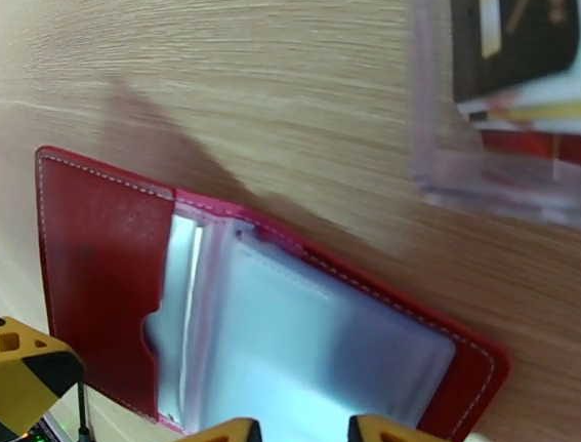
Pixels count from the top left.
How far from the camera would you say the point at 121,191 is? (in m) The picture puts the point at 121,191 at a depth of 0.124 m.
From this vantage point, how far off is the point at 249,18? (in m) From where the picture was taken, the point at 249,18 is about 0.110 m away.
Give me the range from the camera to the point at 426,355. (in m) Relative to the camera, the point at 426,355 sits at a depth of 0.090 m.
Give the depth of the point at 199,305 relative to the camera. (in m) Measured from the camera, the point at 199,305 is 0.127 m away.
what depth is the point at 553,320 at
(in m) The point at 553,320 has a depth from the camera of 0.076 m.
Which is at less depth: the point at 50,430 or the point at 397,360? In the comparison between the point at 50,430 and the point at 397,360, the closer to the camera is the point at 397,360.
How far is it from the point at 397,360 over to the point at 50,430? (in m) The direct distance between the point at 397,360 and the point at 50,430 works out to 0.412 m.
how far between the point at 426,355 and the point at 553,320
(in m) The vector from the point at 426,355 to the point at 553,320 has a length of 0.030 m.
